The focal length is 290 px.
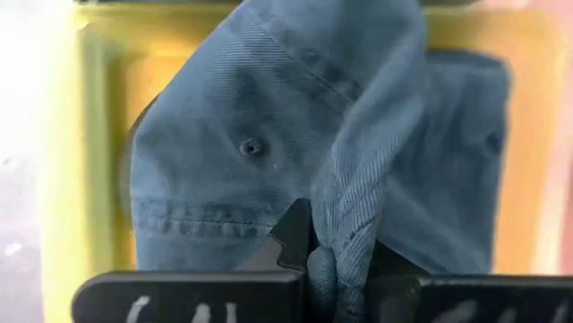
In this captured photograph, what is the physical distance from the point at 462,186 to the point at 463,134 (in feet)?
0.084

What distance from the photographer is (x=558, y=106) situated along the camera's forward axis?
0.628 feet

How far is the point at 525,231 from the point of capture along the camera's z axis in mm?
203

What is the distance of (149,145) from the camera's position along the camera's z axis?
0.119 meters

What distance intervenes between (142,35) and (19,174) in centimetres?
15.5

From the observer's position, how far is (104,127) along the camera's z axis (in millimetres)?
187

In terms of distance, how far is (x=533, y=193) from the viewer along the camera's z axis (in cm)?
19.9

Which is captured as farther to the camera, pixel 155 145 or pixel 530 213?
pixel 530 213

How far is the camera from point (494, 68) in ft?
0.477

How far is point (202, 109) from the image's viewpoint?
0.376 ft

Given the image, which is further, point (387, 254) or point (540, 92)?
point (540, 92)

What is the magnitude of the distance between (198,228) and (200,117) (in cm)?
4.6

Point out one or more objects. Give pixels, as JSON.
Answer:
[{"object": "blue denim hat", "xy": [295, 153]}]

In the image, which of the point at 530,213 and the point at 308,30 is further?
the point at 530,213

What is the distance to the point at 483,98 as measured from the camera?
0.471 ft

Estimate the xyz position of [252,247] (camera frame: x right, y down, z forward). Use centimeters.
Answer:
(-1.5, 3.5, 12.1)

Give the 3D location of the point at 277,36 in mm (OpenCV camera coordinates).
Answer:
(-4, -48, 109)

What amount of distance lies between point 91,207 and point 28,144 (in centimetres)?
9.1
